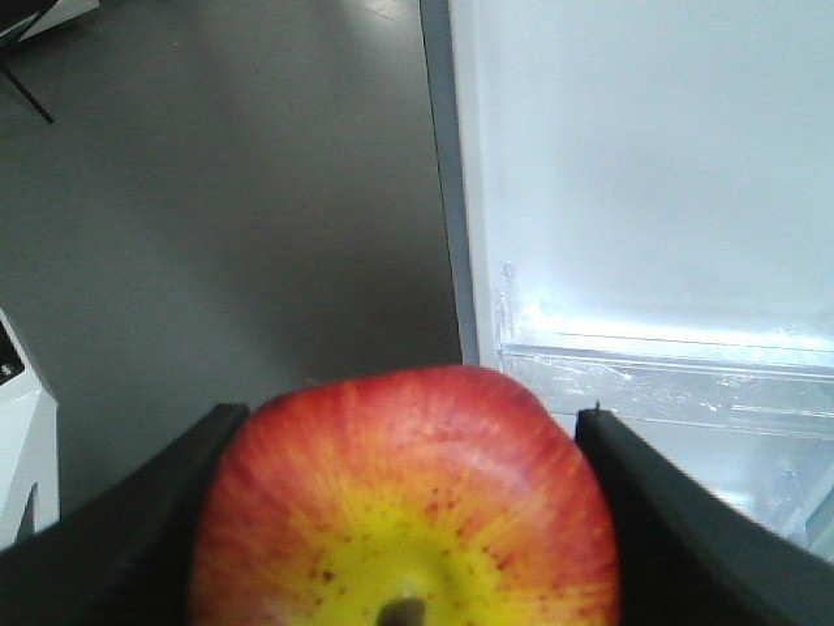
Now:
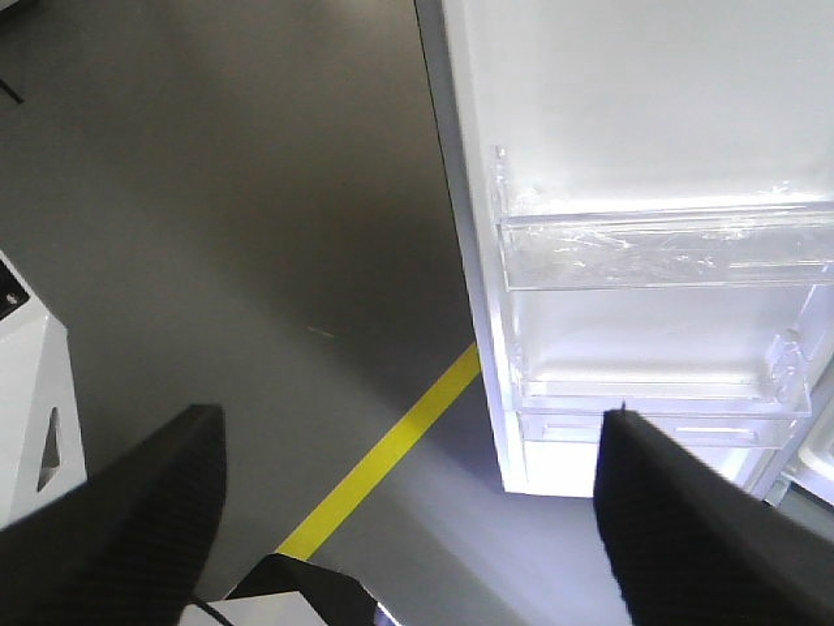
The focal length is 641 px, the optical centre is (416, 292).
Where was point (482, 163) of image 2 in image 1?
[489, 282]
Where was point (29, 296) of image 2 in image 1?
[24, 367]
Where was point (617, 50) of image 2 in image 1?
[631, 191]
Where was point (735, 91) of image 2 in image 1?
[748, 239]
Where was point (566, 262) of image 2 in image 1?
[566, 390]
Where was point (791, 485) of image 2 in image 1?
hidden
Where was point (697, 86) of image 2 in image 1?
[710, 231]
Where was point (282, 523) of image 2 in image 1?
hidden
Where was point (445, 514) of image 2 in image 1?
hidden
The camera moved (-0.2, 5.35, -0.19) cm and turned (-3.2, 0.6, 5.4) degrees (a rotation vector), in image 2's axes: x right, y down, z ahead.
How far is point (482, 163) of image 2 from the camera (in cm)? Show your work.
Match in image 1: (489, 282)
Lens distortion: small
Without the rotation = (489, 282) rotated by (3.2, -0.6, -5.4) degrees = (479, 240)
Disparity in y = 240 − 163 = 77 px
Pixels from centre = 240 − 292 = -52 px
Depth = (focal length × move down − pixels from centre × move ahead) / disparity = (641 × 5.35 − (-52) × (-0.19)) / 77 = (3429.35 − 9.88) / 77 = 3419.47 / 77 = 44.4 cm
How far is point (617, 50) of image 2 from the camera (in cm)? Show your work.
Match in image 1: (631, 191)
Lens distortion: small
Without the rotation = (631, 191) rotated by (3.2, -0.6, -5.4) degrees = (614, 135)
Disparity in y = 135 − 50 = 85 px
Pixels from centre = 135 − 292 = -157 px
Depth = (focal length × move down − pixels from centre × move ahead) / disparity = (641 × 5.35 − (-157) × (-0.19)) / 85 = (3429.35 − 29.83) / 85 = 3399.52 / 85 = 40.0 cm
